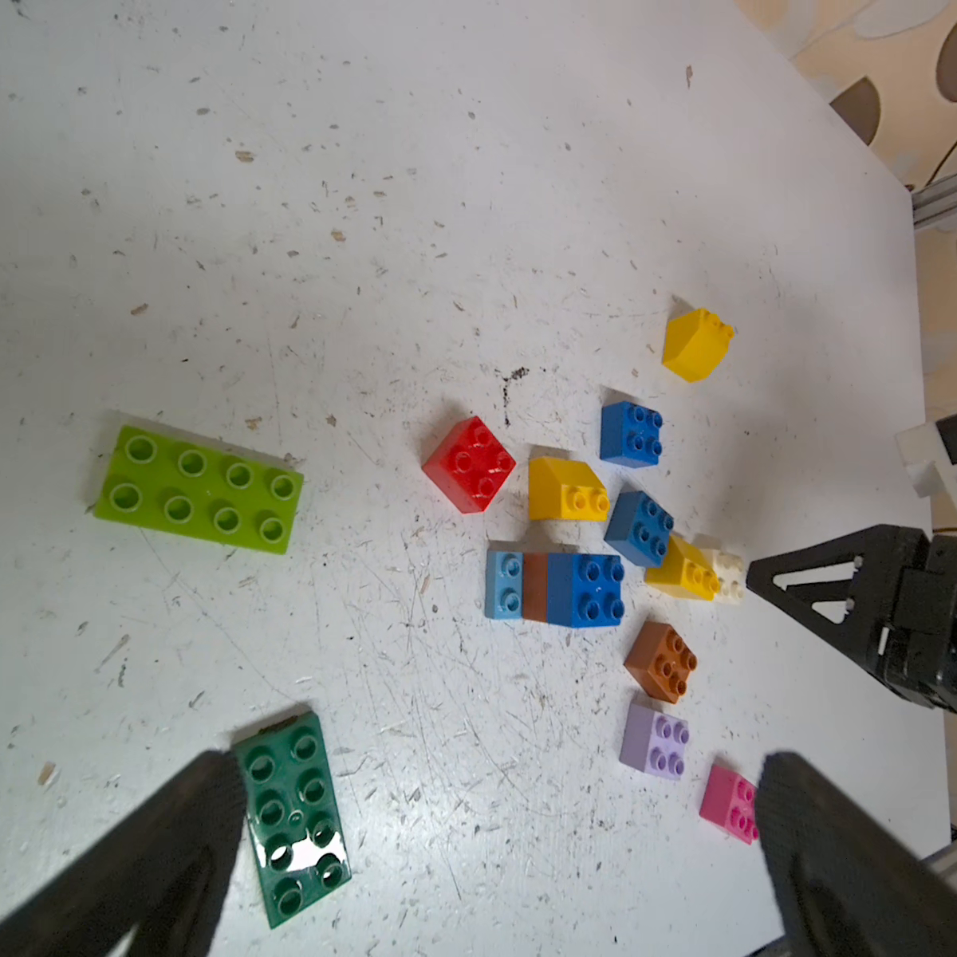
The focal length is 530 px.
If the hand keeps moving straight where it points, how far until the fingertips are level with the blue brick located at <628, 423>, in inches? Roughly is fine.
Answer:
Around 9 in.
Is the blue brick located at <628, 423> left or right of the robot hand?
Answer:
Right.
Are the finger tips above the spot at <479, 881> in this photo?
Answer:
Yes.
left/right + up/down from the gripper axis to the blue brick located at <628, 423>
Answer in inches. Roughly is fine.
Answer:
Right: 3 in and down: 1 in.
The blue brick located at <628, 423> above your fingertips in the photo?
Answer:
Yes.
